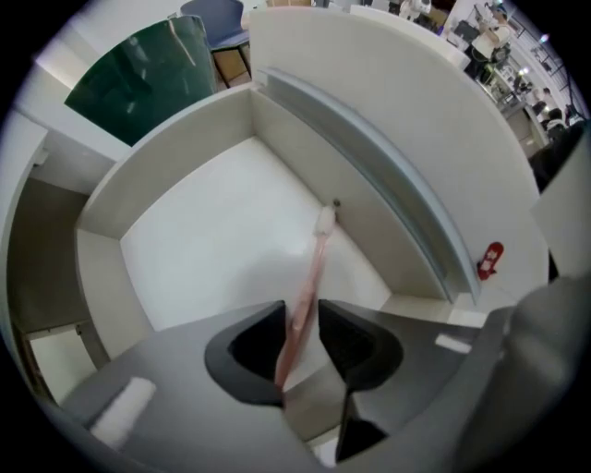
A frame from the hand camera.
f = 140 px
As far as I can tell, the surface at (242,113) is 10.5 centimetres from the camera.
Measured point to point, the open drawer at (203,248) and the surface at (254,126) are 14.0 centimetres apart.
The camera sees the surface at (187,188) at a depth of 11.3 centimetres.
The scene depth at the open drawer at (203,248) is 10.2 centimetres.
In camera coordinates, the surface at (367,127) has a depth of 6.3 centimetres.
The range from the camera to the surface at (254,126) is 13.0 centimetres.
Along the camera's viewing axis, the surface at (270,290) is 10.3 centimetres out.
